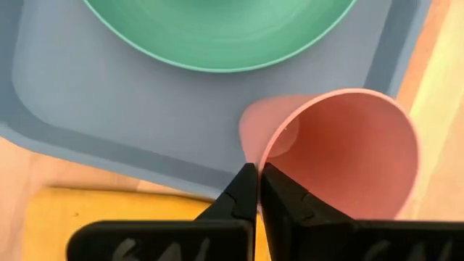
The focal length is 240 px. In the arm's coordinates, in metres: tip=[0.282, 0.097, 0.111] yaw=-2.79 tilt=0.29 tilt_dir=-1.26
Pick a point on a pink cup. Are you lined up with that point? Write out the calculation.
Pink cup: pixel (336, 137)
Where the gripper would land: (243, 143)
Offset right in the image ≈ 0.058 m
Offset up in the image ≈ 0.012 m
Image right, in the arm's axes = (cos(yaw), sin(yaw)) = (cos(-2.79), sin(-2.79)) = (-0.939, -0.344)
Image up, in the arm's axes = (-sin(yaw), cos(yaw)) = (0.344, -0.939)
Move = offset right × image right + offset up × image up = 0.058 × (-0.939, -0.344) + 0.012 × (0.344, -0.939) = (-0.050, -0.031) m
Goal = tip + move = (0.282, 0.097) + (-0.050, -0.031) = (0.232, 0.066) m
Length of the move = √((-0.050)² + (-0.031)²) = 0.059 m
Lined up (within 0.02 m)? 0.059 ≥ 0.02, so no
